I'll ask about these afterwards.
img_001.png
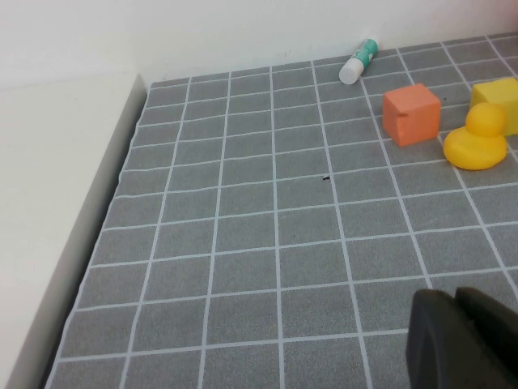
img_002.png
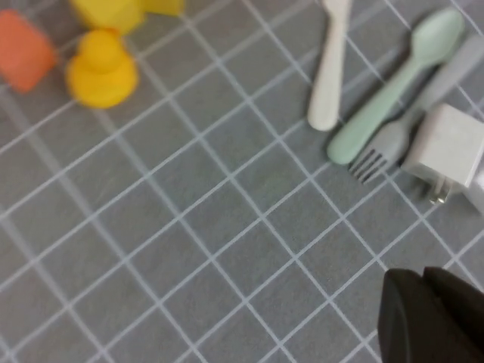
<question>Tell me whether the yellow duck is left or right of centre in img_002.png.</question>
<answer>left</answer>
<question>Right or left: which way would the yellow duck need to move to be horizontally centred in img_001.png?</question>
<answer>left</answer>
